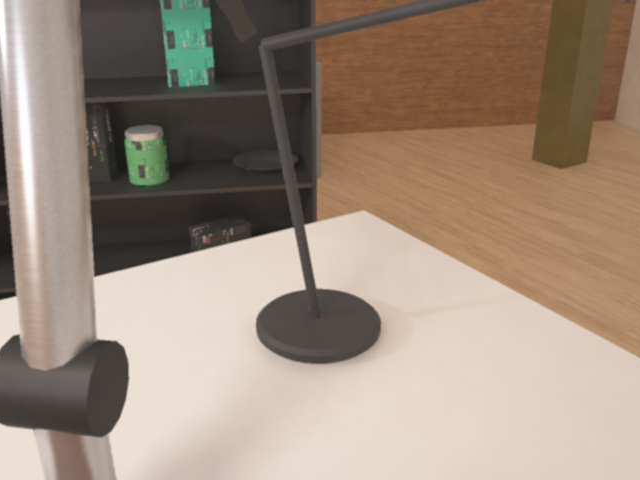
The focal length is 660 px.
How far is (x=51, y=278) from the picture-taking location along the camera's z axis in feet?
1.210

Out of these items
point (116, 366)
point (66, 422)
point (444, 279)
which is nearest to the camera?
point (66, 422)

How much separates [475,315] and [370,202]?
212.7cm

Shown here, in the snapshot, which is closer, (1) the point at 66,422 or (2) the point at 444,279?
(1) the point at 66,422

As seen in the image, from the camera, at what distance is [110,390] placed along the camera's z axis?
403 mm

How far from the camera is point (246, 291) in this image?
0.828 m

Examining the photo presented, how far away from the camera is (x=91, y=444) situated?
408mm

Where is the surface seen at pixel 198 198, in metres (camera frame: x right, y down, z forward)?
(-0.286, -0.098, 1.542)

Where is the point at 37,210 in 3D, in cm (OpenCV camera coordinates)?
(-15.6, -1.6, 35.9)

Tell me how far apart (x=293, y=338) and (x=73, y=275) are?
1.155 feet

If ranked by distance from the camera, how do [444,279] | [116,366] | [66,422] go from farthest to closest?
1. [444,279]
2. [116,366]
3. [66,422]

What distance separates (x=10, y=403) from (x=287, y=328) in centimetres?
36.5

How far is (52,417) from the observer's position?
1.244ft

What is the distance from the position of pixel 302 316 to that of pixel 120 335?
0.677 feet

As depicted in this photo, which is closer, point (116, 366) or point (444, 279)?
point (116, 366)

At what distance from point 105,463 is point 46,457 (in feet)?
0.123

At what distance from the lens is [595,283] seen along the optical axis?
7.231ft

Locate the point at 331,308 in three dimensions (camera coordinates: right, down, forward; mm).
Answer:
(13, 78, 754)

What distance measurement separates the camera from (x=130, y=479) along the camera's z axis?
1.763ft

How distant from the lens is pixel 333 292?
2.586ft

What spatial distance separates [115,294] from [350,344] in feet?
1.054

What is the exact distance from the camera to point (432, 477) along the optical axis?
0.542m
